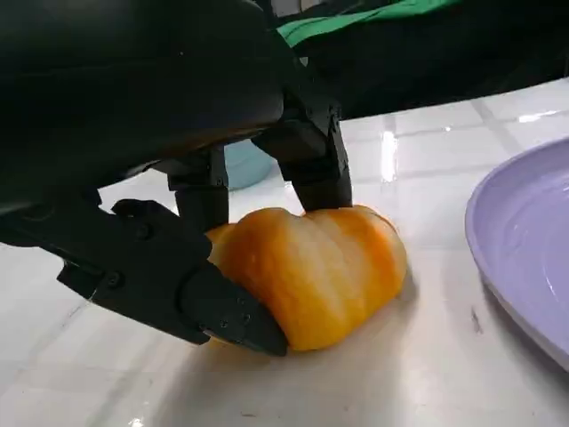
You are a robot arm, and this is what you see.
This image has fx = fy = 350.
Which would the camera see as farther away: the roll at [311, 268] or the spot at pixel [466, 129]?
The spot at pixel [466, 129]
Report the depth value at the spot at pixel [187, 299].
Around 9.3 centimetres
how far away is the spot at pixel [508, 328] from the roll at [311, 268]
Around 7.9 centimetres
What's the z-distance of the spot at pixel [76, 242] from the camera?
Around 7.4 centimetres
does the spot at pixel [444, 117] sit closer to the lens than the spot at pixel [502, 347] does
No
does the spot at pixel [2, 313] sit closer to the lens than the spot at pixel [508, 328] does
No
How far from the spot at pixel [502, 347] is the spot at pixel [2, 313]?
Around 28.1 centimetres
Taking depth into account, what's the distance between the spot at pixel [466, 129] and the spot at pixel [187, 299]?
Around 30.8 centimetres
